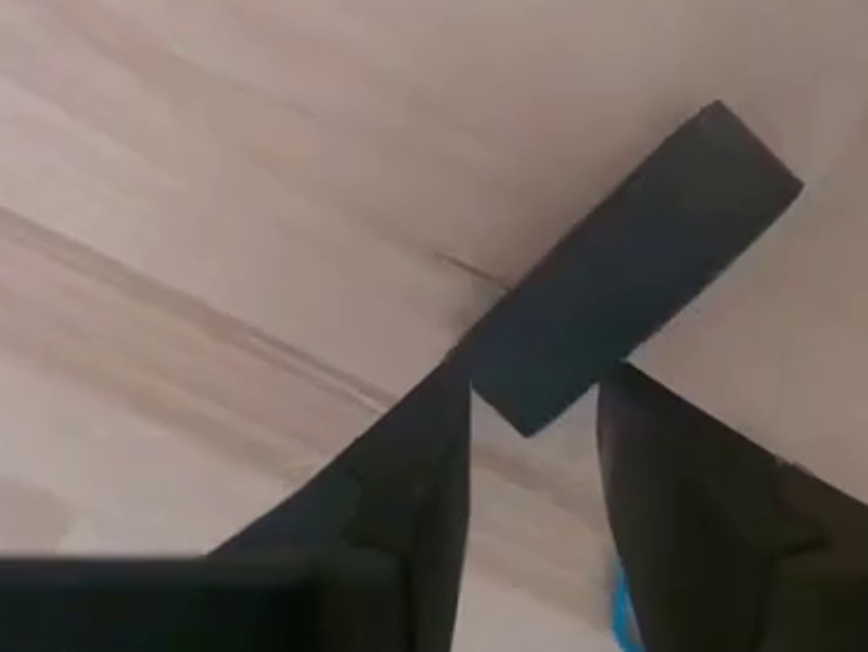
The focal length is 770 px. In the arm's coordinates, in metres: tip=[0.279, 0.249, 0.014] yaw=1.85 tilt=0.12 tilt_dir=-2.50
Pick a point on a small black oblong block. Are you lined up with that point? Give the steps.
Small black oblong block: at (627, 285)
Going straight down, the gripper lands at: (541, 365)
Gap right in the image ≈ 0.012 m
Gap up in the image ≈ 0.013 m
Image right, in the arm's axes = (cos(yaw), sin(yaw)) = (cos(1.85), sin(1.85)) = (-0.276, 0.961)
Image up, in the arm's axes = (-sin(yaw), cos(yaw)) = (-0.961, -0.276)
Move = gap right × image right + gap up × image up = 0.012 × (-0.276, 0.961) + 0.013 × (-0.961, -0.276) = (-0.016, 0.008) m
Target = tip + move = (0.279, 0.249) + (-0.016, 0.008) = (0.263, 0.257) m
Distance to move = √((-0.016)² + 0.008²) = 0.018 m
Lined up (within 0.02 m)? 0.018 < 0.02, so yes
